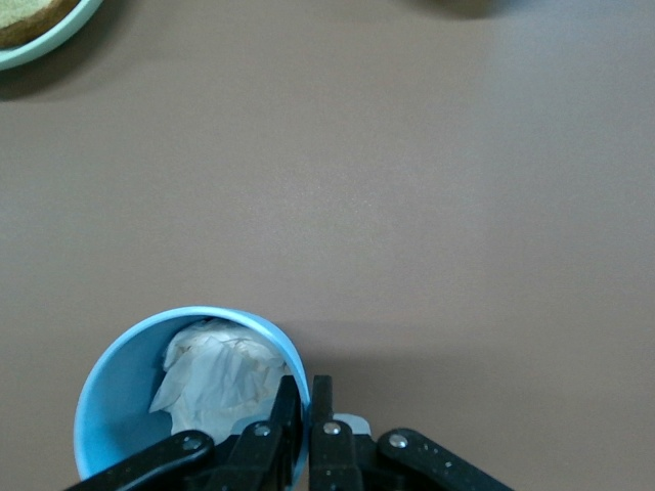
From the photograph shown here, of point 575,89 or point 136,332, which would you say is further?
point 575,89

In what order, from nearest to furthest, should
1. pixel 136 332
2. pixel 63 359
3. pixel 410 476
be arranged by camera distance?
pixel 410 476 → pixel 136 332 → pixel 63 359

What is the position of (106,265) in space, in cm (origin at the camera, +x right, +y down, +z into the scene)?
(-13.6, 0.9, 24.0)

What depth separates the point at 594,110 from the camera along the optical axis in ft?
0.816

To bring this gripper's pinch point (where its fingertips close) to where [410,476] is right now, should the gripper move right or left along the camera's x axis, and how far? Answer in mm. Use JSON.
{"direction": "right", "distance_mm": 30}

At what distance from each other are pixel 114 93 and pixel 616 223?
0.324 metres

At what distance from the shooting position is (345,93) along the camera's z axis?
0.249 metres

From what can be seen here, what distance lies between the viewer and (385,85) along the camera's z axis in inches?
9.82

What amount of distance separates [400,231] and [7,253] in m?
0.241

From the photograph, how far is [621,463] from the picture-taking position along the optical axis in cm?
23.2

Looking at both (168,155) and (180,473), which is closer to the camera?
(180,473)

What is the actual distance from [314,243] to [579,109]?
188 millimetres

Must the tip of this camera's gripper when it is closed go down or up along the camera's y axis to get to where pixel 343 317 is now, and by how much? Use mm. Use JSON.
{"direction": "up", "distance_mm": 22}

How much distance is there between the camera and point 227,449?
11.6 cm

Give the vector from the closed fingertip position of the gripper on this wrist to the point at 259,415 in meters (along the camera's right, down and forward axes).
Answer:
(-0.020, 0.009, 0.006)

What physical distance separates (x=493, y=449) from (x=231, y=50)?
0.293 m

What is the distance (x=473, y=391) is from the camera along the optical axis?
0.235 m

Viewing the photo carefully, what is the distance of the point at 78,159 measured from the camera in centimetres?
24.5

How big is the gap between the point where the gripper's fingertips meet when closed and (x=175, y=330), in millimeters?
63

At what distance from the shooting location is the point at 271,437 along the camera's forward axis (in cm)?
11.4

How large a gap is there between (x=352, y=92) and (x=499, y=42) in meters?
0.101

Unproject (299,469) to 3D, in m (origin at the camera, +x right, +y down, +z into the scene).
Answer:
(-0.011, 0.076, 0.138)

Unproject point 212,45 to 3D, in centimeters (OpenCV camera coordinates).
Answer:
(-7.6, -13.0, 25.1)

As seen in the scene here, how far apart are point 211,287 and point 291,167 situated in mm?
88

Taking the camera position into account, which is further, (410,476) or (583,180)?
(583,180)

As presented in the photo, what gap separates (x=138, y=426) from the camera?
6.27 inches

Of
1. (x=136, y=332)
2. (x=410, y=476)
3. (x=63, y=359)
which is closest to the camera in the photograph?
(x=410, y=476)
